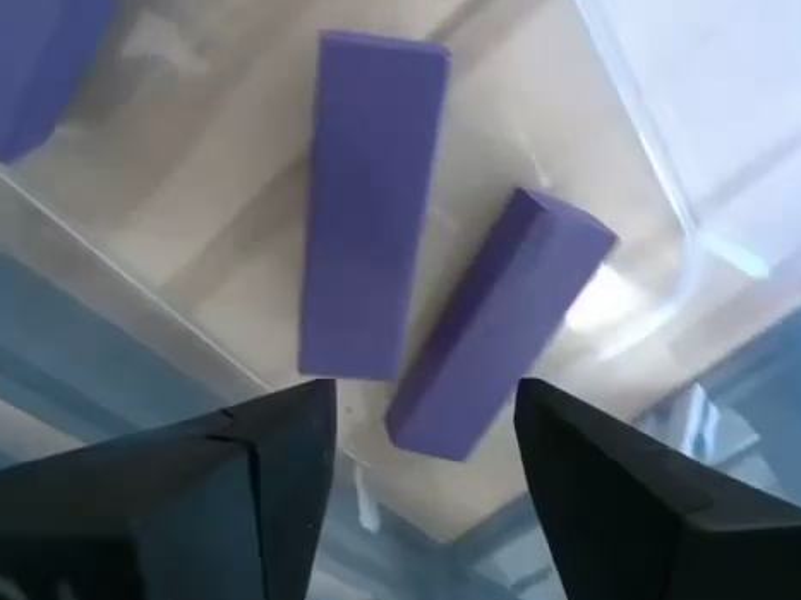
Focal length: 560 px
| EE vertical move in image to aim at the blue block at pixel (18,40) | Up |
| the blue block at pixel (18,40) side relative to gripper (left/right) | Left |
